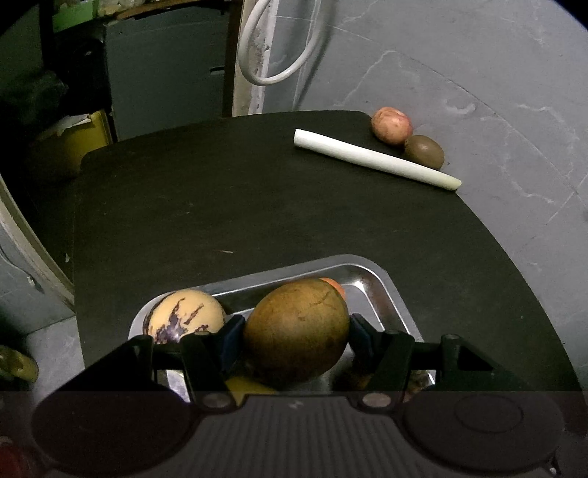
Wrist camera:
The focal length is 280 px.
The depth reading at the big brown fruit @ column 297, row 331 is 12.2 centimeters.
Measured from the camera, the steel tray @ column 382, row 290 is 20.9 centimeters away.
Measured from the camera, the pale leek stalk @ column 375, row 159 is 31.6 centimeters away.
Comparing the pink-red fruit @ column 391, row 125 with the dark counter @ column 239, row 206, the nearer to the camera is the dark counter.
